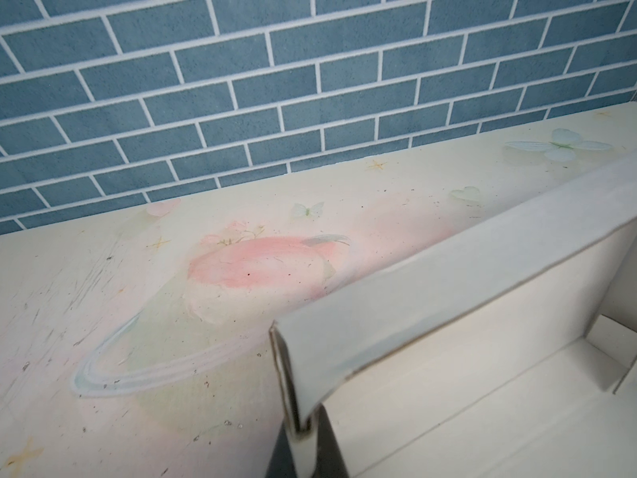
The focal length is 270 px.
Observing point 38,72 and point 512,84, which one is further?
point 512,84

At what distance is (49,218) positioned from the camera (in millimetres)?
441

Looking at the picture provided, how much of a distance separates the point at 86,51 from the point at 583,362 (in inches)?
22.73

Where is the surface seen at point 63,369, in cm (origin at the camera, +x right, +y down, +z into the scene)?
(-22.3, 10.6, 21.3)

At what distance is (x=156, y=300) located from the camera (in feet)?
0.87

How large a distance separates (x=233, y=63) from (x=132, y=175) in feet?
0.77

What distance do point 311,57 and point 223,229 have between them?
26.0cm

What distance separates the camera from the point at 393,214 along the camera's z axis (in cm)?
33.5

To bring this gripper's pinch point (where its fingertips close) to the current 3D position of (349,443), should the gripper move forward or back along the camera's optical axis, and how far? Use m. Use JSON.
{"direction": "forward", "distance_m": 0.048}

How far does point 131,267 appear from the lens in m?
0.31

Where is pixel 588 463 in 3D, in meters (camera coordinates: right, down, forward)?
(0.144, 0.112, 0.143)

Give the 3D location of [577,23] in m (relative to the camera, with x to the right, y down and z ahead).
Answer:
(0.382, -0.298, 0.453)

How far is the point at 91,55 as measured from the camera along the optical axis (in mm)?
344

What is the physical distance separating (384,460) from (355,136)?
0.43 metres

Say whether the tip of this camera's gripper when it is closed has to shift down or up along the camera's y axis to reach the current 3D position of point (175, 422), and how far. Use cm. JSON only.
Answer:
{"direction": "down", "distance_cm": 6.2}

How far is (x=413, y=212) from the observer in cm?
33.3

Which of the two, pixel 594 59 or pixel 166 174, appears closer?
pixel 166 174

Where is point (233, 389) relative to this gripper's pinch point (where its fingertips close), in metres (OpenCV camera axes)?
(-0.057, 0.046, 0.098)

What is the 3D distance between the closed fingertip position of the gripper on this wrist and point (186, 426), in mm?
134

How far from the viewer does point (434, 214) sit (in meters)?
0.33

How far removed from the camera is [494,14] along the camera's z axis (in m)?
0.42

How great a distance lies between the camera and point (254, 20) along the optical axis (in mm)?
363

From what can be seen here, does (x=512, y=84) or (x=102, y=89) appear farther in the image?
(x=512, y=84)

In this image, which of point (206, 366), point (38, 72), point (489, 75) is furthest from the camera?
point (489, 75)

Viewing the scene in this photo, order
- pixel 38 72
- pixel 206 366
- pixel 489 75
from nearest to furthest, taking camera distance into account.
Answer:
pixel 206 366 < pixel 38 72 < pixel 489 75

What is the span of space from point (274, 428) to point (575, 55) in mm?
663

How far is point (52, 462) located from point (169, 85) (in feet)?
1.33
